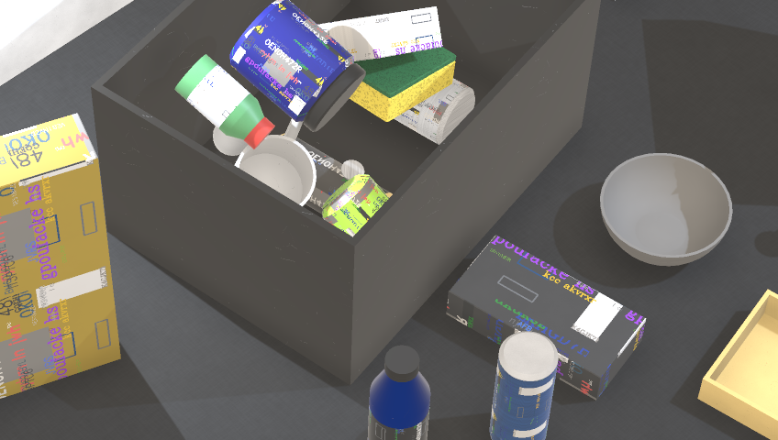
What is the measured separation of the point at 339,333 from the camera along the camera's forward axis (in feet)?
6.881

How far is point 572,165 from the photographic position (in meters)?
2.323

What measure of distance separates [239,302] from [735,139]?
55.2 cm

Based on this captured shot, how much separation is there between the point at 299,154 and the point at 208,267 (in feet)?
0.454

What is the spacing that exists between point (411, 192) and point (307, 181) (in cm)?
19.2

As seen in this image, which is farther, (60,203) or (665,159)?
(665,159)

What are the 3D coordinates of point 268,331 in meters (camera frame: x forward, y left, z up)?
(2.183, 0.116, -0.107)

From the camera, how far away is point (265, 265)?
82.64 inches

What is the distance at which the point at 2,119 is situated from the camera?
7.667ft

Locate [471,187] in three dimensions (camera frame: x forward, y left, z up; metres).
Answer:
(2.158, -0.078, 0.031)

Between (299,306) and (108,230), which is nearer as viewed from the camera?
(299,306)

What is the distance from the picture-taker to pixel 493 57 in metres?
2.356

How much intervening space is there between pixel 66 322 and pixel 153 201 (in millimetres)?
150

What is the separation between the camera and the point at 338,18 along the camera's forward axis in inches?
95.73

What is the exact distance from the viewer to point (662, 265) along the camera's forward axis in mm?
2218

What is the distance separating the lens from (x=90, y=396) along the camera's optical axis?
2.136m

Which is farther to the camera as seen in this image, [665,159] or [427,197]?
[665,159]

